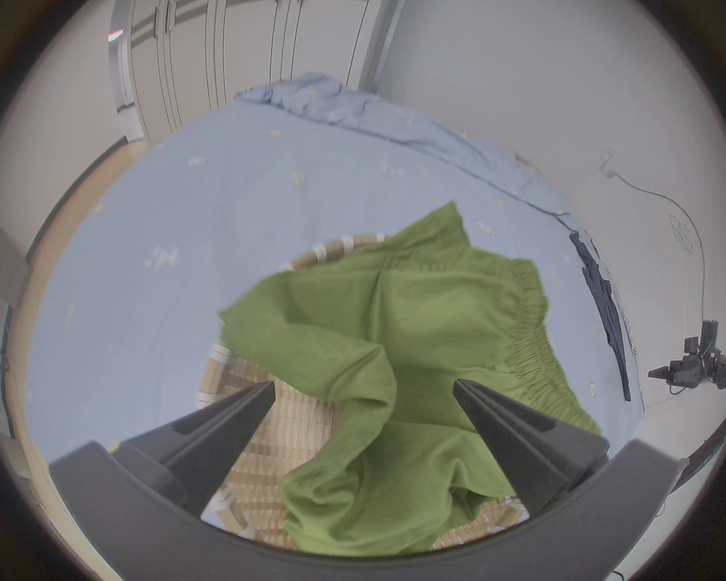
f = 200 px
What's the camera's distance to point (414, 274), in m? roughly 0.137 m
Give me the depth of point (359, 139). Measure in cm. roughly 42.3 cm
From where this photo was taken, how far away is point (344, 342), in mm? roughly 102 mm
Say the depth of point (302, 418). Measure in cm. roughly 14.2 cm
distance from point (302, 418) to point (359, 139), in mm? roughly 570 mm
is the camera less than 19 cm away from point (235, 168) no
